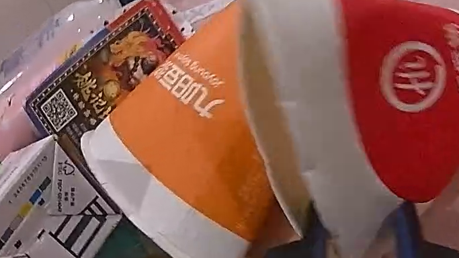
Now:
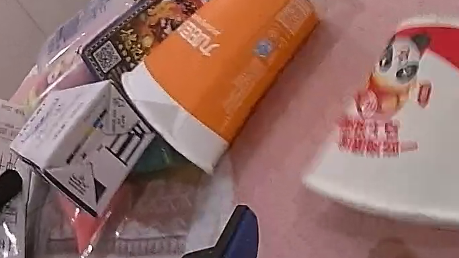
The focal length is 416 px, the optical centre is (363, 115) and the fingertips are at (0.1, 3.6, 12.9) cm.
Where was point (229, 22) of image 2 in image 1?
[232, 61]
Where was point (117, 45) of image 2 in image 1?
[71, 94]
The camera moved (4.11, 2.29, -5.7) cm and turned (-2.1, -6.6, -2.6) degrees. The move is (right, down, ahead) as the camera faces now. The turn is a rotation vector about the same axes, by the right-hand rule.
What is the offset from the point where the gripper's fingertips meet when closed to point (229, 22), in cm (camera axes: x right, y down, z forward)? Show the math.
In image 1: (232, 61)
Lens distortion: too large to triangulate
Estimated depth ~ 20.6 cm
Right of the camera ~ -7.0 cm
Down from the camera ~ -4.9 cm
From the fingertips = (right, down, depth) - fingertips = (-7.0, -4.9, 20.6) - (0.1, 3.6, 12.9) = (-7.1, -8.5, 7.7) cm
Between the fingers? no
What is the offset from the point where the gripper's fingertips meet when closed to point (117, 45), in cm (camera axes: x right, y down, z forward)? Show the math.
In image 1: (71, 94)
Lens distortion: too large to triangulate
Estimated depth ~ 23.7 cm
Right of the camera ~ -16.3 cm
Down from the camera ~ -4.6 cm
From the fingertips = (right, down, depth) - fingertips = (-16.3, -4.6, 23.7) - (0.1, 3.6, 12.9) = (-16.4, -8.2, 10.8) cm
Between the fingers? no
